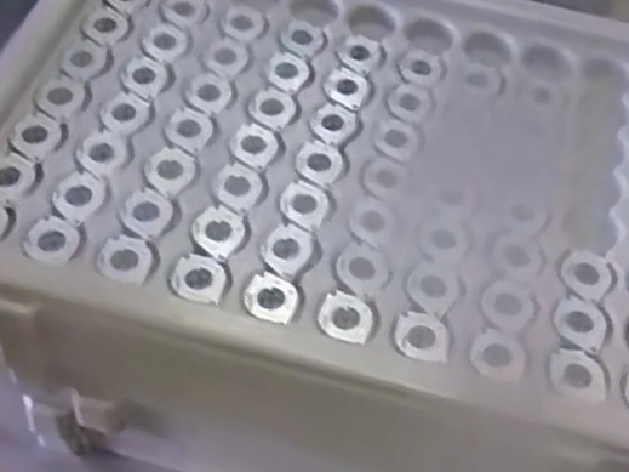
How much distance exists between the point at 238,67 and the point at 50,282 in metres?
0.17

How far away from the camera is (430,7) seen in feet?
1.82

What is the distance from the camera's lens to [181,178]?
459 mm

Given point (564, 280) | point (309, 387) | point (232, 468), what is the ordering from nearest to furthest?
point (309, 387) < point (564, 280) < point (232, 468)

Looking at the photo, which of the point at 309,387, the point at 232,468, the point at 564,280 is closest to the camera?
the point at 309,387

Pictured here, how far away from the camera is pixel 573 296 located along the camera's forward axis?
1.403ft

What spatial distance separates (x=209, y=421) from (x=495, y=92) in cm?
25.2

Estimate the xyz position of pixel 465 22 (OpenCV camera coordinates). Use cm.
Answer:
(9.4, -13.1, 55.3)

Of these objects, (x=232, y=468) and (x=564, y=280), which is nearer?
(x=564, y=280)

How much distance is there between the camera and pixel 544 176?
0.48 metres

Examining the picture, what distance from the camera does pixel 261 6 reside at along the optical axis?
0.55 m

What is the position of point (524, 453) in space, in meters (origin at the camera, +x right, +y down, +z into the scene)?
(0.093, 0.096, 0.385)

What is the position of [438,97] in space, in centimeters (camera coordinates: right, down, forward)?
(7.2, -8.0, 51.7)

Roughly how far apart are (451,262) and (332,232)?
6.1cm

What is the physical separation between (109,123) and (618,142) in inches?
11.12

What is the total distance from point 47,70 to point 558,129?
0.941ft

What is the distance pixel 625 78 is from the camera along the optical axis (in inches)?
21.39

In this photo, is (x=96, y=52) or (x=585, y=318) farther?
(x=96, y=52)

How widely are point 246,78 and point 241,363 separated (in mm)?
180

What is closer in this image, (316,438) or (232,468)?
(316,438)

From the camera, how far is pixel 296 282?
42.3 cm

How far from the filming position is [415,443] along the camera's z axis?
1.332 feet

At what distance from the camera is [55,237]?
0.43 meters
